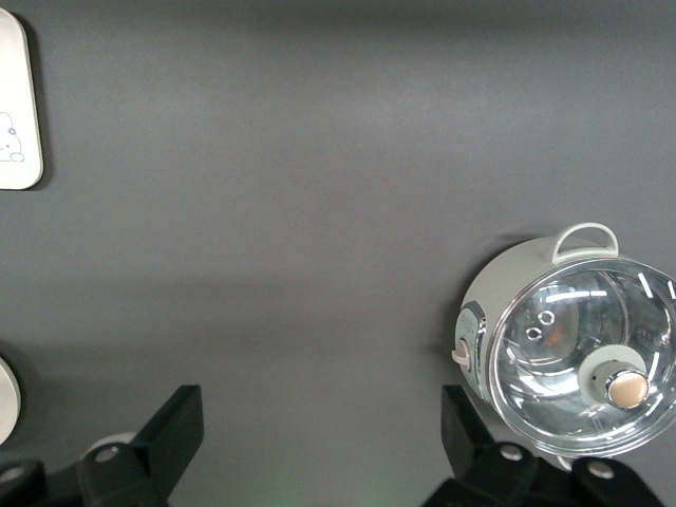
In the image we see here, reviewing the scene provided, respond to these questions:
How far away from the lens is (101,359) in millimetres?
601

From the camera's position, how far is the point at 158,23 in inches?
19.85

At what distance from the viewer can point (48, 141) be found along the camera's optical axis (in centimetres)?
53.5

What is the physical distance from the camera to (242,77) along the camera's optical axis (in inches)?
20.31

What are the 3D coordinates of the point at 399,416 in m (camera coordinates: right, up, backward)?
(0.089, -0.244, -0.615)

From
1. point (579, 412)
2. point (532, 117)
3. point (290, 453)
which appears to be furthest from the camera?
point (290, 453)

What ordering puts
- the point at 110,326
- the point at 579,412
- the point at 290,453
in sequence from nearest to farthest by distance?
the point at 579,412, the point at 110,326, the point at 290,453

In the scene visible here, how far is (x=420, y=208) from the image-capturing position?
54.8cm

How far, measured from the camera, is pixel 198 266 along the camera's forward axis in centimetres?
56.9

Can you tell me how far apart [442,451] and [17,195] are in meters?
0.714

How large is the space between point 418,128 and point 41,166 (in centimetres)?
50.0

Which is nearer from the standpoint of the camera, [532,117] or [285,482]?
[532,117]

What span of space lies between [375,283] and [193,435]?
0.438 meters

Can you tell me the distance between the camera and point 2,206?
55.4cm

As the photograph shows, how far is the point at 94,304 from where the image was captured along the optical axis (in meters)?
0.583

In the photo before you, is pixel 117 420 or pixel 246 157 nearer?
pixel 246 157

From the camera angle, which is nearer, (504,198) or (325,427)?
(504,198)

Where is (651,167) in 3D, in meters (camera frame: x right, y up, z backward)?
(0.409, 0.116, -0.533)

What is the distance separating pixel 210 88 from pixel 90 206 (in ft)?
0.759

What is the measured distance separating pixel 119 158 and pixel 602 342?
2.159 feet

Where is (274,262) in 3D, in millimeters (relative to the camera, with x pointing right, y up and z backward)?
(-92, -10, -566)

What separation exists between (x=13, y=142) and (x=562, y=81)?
716mm

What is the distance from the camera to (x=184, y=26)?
0.505 m
